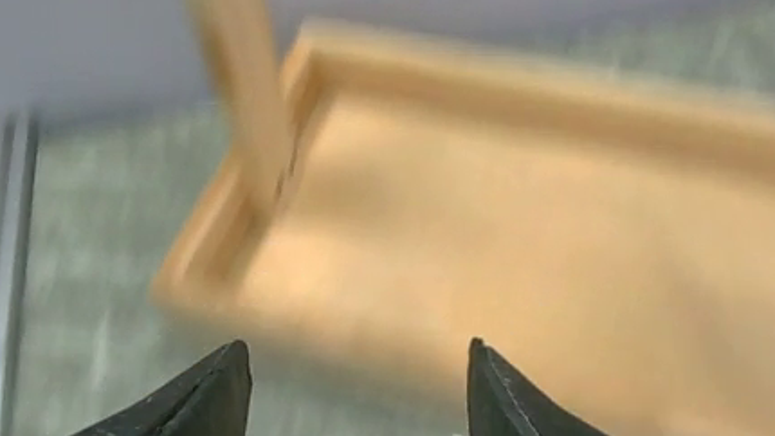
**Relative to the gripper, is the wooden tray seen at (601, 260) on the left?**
nope

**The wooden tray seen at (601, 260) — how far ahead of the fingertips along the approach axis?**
About 21.1 cm along the axis.

